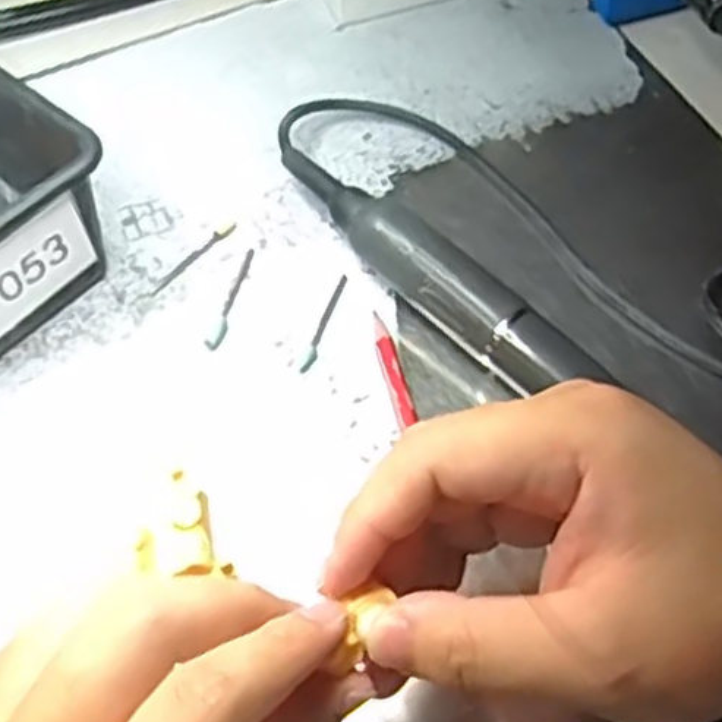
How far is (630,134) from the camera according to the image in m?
0.436

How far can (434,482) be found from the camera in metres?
0.234

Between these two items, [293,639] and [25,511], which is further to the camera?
[25,511]

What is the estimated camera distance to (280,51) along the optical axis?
0.475 meters

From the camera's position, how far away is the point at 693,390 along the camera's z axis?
14.34 inches

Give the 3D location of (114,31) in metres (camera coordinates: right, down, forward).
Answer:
(-0.119, -0.160, 0.491)

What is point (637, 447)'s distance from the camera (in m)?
0.230

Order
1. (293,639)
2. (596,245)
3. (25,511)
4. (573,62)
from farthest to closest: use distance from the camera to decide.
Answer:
(573,62) > (596,245) > (25,511) > (293,639)

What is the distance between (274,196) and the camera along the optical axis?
422 millimetres

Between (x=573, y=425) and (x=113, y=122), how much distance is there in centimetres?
30.3

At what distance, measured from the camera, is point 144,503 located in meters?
0.342

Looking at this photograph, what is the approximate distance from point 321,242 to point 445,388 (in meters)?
0.086

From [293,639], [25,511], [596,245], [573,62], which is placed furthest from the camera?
[573,62]

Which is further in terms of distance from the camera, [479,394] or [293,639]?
[479,394]

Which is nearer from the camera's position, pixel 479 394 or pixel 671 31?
pixel 479 394

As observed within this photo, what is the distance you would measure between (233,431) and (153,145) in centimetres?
15.4

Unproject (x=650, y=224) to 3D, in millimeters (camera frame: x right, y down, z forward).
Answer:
(122, -57, 408)

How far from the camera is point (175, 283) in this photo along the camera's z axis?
39.9cm

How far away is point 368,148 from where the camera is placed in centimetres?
43.6

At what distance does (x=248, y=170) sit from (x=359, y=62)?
0.083 meters

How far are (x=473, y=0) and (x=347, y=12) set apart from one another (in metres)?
0.064

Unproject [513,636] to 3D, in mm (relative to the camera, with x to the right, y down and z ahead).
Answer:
(35, 63, 225)

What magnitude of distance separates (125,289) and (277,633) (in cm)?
21.1
